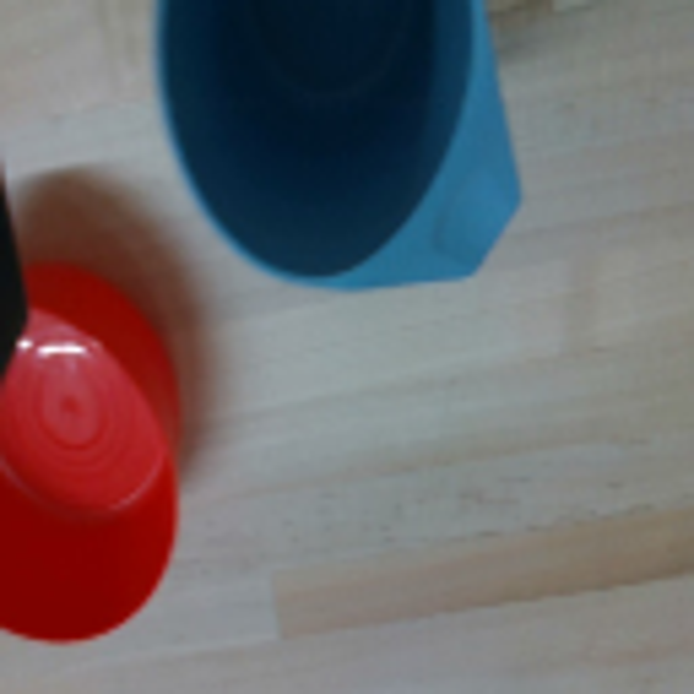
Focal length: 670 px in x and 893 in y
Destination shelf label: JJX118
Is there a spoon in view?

No, there's no spoon.

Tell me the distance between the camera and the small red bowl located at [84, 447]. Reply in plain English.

It's 0.316m away.

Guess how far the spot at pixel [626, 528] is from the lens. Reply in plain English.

0.327m, roughly.

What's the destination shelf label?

It's JJX118.

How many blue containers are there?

There is one blue container.

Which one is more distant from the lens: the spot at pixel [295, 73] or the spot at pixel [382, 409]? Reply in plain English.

The spot at pixel [382, 409] lies farther out.

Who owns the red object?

I can't tell from the photo who owns it.

